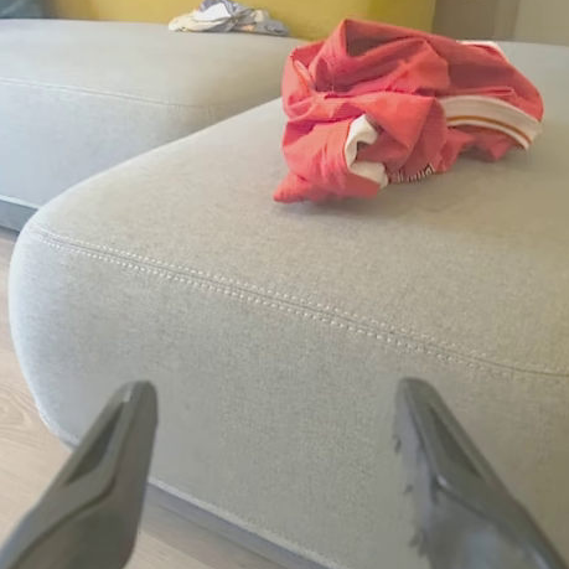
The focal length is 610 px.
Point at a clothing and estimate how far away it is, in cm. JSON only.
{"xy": [397, 108], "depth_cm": 44.9}
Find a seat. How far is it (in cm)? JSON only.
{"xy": [373, 294], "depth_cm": 41.1}
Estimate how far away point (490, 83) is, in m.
0.521
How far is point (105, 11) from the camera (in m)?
1.501
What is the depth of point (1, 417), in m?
0.819
